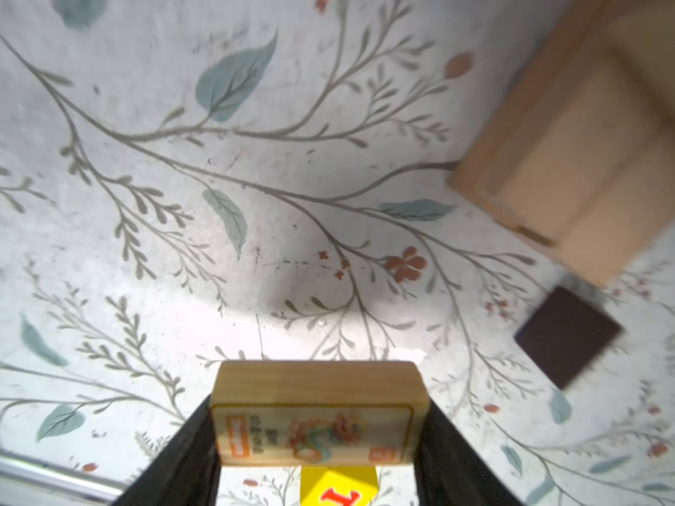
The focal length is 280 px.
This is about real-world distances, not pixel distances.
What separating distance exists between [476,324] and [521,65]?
0.094 meters

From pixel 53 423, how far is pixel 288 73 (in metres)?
0.192

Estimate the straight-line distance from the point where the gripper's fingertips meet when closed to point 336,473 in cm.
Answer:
6.2

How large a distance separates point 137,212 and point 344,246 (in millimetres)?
79

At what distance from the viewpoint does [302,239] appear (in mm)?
110

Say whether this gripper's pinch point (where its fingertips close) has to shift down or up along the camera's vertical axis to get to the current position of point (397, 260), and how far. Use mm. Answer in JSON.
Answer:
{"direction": "up", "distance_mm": 46}

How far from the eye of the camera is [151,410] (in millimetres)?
137

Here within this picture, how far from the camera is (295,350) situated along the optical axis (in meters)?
0.130

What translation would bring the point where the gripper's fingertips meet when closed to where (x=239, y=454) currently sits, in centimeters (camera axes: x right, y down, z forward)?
(-2.1, 0.6, -1.4)

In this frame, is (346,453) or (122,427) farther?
(122,427)

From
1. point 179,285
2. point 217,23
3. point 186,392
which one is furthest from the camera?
point 186,392

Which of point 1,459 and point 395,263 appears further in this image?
point 1,459

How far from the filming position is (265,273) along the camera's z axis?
11.4 cm

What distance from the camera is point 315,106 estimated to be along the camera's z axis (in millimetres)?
94

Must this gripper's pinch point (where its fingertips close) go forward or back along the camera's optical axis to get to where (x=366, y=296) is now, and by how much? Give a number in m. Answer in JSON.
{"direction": "forward", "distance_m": 0.027}

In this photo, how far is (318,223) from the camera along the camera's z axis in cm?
10.8

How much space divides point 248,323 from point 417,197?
85 mm

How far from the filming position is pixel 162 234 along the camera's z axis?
4.13 inches

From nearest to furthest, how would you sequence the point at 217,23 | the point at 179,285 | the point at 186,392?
the point at 217,23 → the point at 179,285 → the point at 186,392

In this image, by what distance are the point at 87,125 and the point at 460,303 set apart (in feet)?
0.506

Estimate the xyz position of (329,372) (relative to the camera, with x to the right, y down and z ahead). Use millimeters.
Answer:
(-3, 32, 81)

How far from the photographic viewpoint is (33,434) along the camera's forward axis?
13.8cm

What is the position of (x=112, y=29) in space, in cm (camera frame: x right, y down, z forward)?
(-6.9, -6.4, 8.1)

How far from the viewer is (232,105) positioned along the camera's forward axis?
0.299ft

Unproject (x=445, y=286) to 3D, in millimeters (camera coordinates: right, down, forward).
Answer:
(45, 13, 123)

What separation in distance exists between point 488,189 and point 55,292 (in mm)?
165

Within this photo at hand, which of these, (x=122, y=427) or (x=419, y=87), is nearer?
(x=419, y=87)
